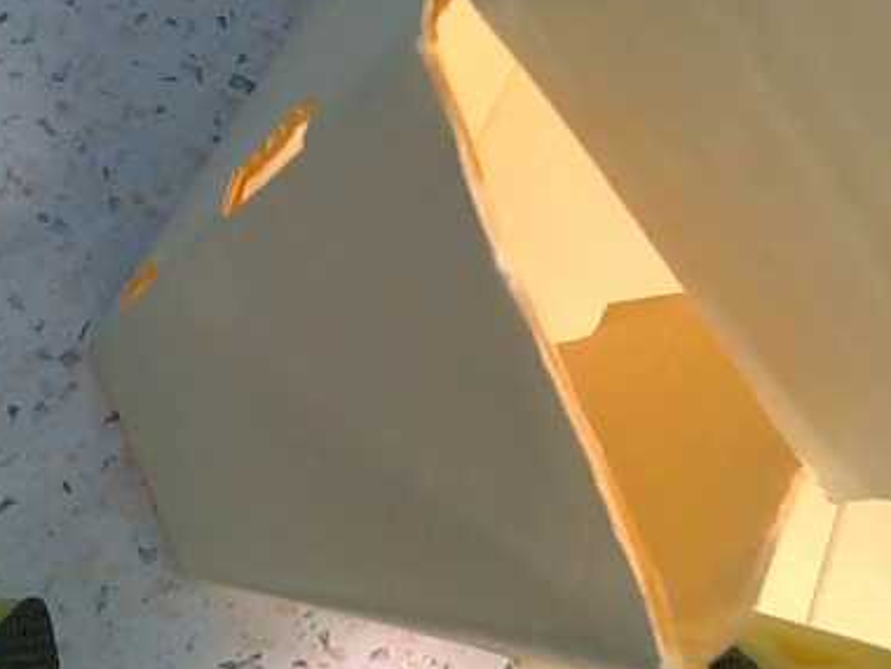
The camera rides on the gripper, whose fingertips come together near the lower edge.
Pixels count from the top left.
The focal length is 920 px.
Operator: Where do I need to move, side to side and up and down, to be pointing at the box at (x=369, y=435)?
Robot: Shift it 0.1 cm to the right and 2.8 cm up.
